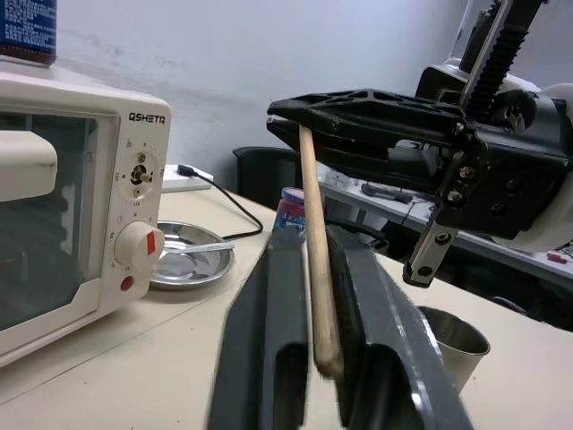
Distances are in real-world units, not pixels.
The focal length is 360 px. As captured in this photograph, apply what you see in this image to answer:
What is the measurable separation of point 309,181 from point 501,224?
82 millimetres

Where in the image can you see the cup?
[451, 345]

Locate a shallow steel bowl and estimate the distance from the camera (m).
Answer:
(190, 262), 0.473 m

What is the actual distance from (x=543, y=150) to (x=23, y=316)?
31.9 cm

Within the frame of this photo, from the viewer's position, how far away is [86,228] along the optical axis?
0.28 m

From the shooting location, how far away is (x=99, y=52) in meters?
0.77

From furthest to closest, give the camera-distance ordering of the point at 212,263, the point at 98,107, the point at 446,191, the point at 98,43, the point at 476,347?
1. the point at 98,43
2. the point at 212,263
3. the point at 476,347
4. the point at 98,107
5. the point at 446,191

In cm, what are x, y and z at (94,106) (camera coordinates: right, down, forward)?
(-13.1, -7.6, 24.4)

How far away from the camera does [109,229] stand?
29.0 centimetres

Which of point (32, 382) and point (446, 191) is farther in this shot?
point (32, 382)

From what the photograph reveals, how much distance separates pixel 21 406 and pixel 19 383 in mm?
20

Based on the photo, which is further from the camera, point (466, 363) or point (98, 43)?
point (98, 43)

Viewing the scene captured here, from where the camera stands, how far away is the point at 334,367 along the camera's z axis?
6.5 cm

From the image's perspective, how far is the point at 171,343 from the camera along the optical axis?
12.82 inches

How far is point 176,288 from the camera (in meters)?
0.41

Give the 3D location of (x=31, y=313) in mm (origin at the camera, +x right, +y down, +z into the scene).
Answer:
(-183, 70, 257)

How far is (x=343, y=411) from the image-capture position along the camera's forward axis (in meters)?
0.07

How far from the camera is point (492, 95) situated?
0.479ft

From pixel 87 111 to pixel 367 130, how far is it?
20.1 cm
